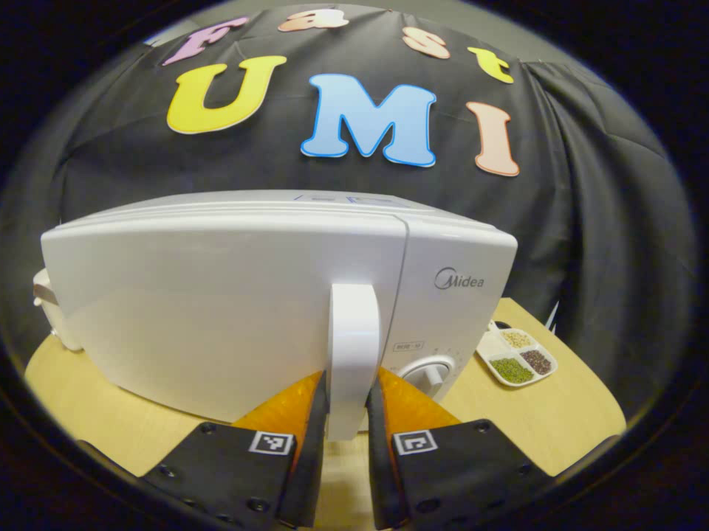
Between the microwave seen at 227,295 and the spot at 207,355, the distance is 0.06 m.
Relative to the camera, the spot at 174,369 sits at a depth of 0.14 m.
The depth of the microwave seen at 227,295 is 0.12 m.
